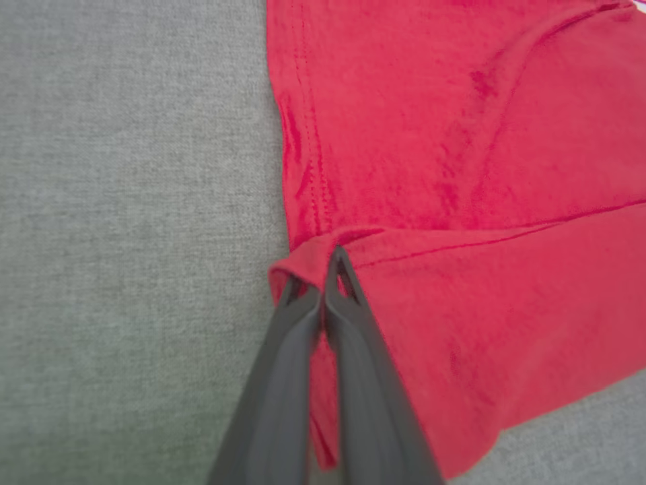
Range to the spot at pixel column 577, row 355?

roughly 12.9 centimetres

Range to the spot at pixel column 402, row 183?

roughly 13.6 centimetres

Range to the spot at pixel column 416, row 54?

roughly 15.9 centimetres

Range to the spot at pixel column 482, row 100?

roughly 15.7 centimetres

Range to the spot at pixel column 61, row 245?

roughly 10.4 centimetres

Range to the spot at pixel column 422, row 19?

roughly 16.7 centimetres

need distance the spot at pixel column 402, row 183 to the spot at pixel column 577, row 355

roughly 10.0 centimetres

